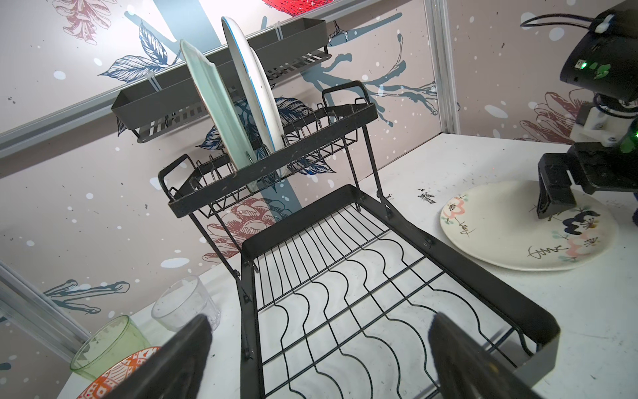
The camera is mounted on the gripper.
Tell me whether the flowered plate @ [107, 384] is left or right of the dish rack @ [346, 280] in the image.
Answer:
Left.
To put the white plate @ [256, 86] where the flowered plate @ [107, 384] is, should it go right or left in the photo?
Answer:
Left.
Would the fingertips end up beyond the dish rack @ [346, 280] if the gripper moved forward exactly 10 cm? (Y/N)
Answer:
N.
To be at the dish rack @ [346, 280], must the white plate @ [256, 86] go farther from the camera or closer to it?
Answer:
Farther.
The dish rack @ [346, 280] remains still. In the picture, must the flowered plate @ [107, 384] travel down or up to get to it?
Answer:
Up.
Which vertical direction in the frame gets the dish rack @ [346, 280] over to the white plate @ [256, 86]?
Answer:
Up.
